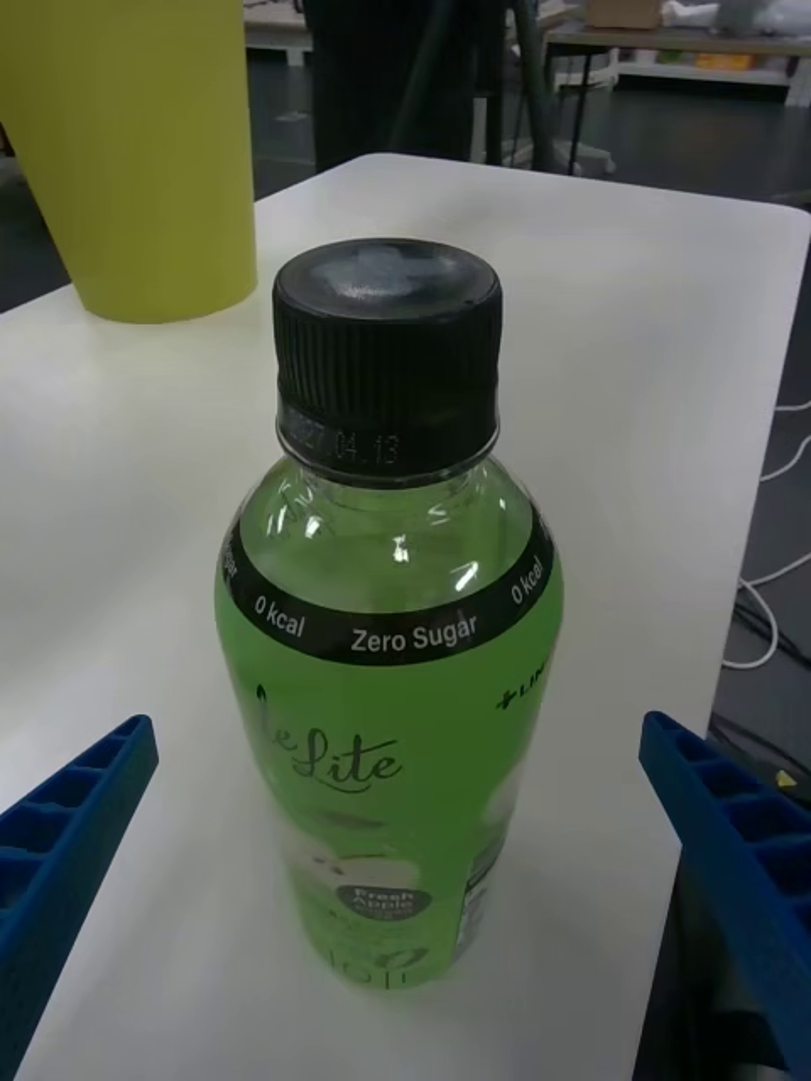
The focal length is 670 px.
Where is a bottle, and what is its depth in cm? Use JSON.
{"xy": [387, 629], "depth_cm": 9.4}
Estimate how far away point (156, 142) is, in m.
0.458
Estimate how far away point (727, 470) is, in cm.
40.0
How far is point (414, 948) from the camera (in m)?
0.173
